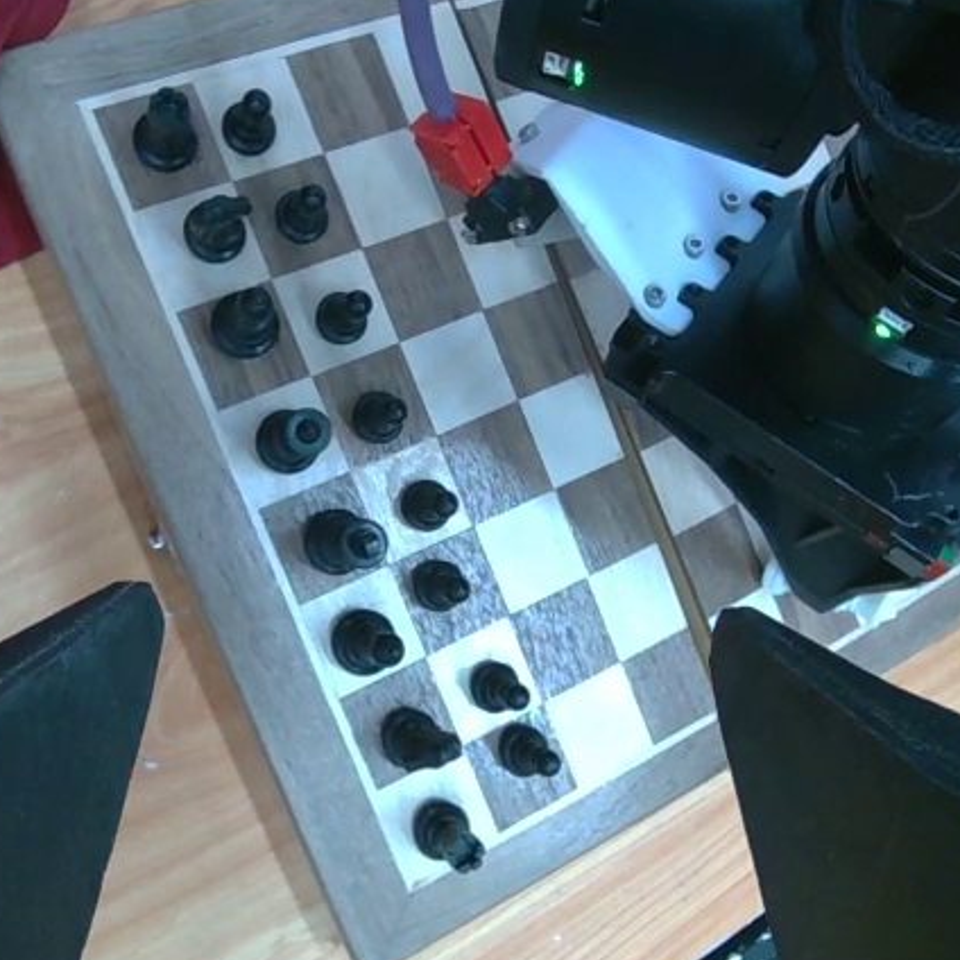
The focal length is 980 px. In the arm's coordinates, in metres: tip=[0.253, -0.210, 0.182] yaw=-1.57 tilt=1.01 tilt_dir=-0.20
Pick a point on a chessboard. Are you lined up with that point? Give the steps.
Chessboard: pixel (463, 639)
Where the gripper would land if lowered vertically: (285, 605)
Offset right in the picture: about 0.056 m
Offset up in the picture: about -0.009 m
Picture right, in the arm's axes = (cos(yaw), sin(yaw)) = (cos(-1.57), sin(-1.57)) = (0.001, -1.000)
Picture up, in the arm's axes = (-sin(yaw), cos(yaw)) = (1.000, 0.001)
Move = offset right * picture right + offset up * picture up = 0.056 * (0.001, -1.000) + (-0.009) * (1.000, 0.001) = (-0.009, -0.056) m
Target = tip + move = (0.253, -0.210) + (-0.009, -0.056) = (0.244, -0.266) m
Distance to move = sqrt((-0.009)^2 + (-0.056)^2) = 0.057 m
Lined up (within 0.02 m)? 0.057 >= 0.02, so no
